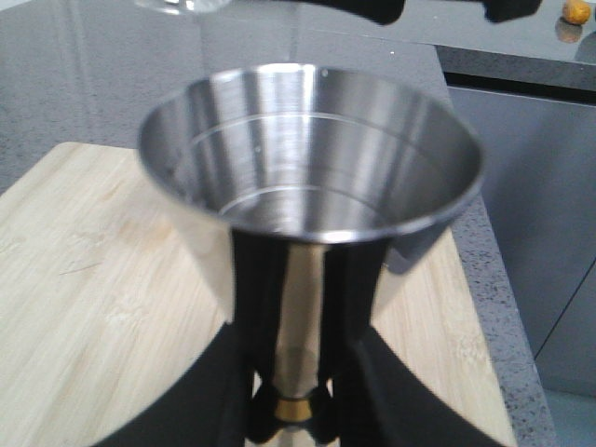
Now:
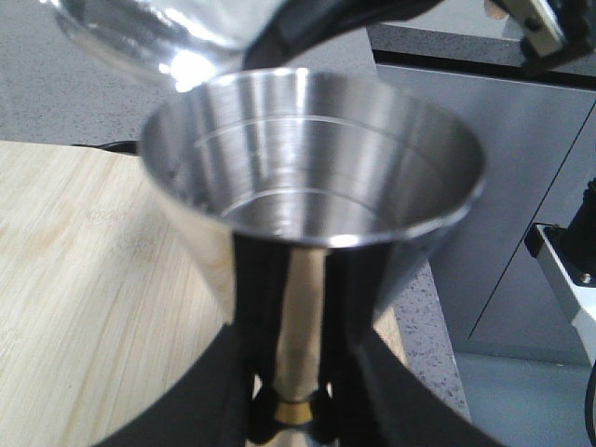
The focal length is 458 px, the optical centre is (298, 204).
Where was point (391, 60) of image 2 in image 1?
[460, 83]
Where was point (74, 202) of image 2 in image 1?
hidden
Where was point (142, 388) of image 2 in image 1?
hidden
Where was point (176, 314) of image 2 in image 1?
hidden
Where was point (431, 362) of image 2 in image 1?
[513, 369]
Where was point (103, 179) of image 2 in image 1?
hidden
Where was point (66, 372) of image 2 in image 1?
[187, 344]
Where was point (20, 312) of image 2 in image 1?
[146, 290]
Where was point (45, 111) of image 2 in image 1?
hidden
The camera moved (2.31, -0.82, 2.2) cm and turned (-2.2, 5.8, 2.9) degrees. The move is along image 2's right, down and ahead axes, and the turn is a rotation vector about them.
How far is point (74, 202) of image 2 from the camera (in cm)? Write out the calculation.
Match in image 1: hidden, so can't triangulate
Estimated depth ≈ 26.0 cm
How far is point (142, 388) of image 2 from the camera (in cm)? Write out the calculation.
Match in image 1: hidden, so can't triangulate
Estimated depth ≈ 17.7 cm
